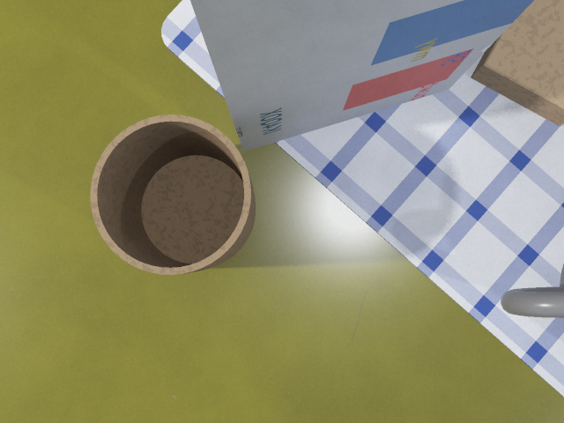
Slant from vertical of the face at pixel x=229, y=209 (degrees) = 90
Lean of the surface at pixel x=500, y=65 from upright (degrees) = 89
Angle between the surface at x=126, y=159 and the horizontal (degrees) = 90
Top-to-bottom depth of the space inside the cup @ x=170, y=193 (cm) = 7.0
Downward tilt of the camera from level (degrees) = 86
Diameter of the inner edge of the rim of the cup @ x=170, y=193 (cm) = 5.4
